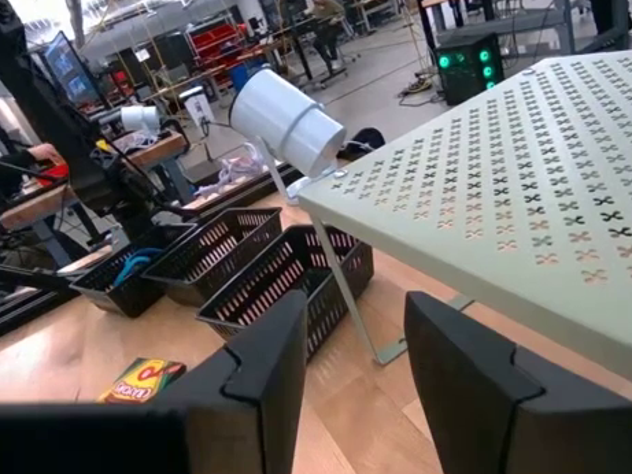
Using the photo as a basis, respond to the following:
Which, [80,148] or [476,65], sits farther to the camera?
[476,65]

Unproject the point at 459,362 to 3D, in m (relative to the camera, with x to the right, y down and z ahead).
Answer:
(0.024, 0.021, 0.075)

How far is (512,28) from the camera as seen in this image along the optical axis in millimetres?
3204

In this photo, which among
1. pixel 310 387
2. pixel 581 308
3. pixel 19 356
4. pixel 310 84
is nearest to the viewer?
pixel 581 308

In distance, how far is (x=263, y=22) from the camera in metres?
4.19

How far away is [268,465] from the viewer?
0.211 ft

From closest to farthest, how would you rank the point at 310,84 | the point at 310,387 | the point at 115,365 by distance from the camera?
1. the point at 310,387
2. the point at 115,365
3. the point at 310,84

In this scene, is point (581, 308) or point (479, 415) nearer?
point (479, 415)

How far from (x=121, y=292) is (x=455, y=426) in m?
0.54

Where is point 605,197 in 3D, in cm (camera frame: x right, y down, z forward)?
(10.4, -1.4, 15.9)

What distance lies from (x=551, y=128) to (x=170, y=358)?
0.40 meters

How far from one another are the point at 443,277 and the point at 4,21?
0.64m

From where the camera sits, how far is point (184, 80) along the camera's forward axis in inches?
156.19

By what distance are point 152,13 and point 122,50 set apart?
1.360 ft

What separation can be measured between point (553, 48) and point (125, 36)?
3.36 metres

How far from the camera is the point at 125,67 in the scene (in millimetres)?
3722

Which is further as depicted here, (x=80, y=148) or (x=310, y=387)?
(x=80, y=148)

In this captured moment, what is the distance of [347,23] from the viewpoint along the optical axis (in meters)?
4.58

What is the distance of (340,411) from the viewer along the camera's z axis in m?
0.32

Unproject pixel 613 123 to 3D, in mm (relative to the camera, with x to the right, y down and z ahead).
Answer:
(139, -53, 206)

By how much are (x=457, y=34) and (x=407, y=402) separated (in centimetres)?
371.5

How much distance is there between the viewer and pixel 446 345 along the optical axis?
80 millimetres

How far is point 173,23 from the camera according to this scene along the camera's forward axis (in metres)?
3.85
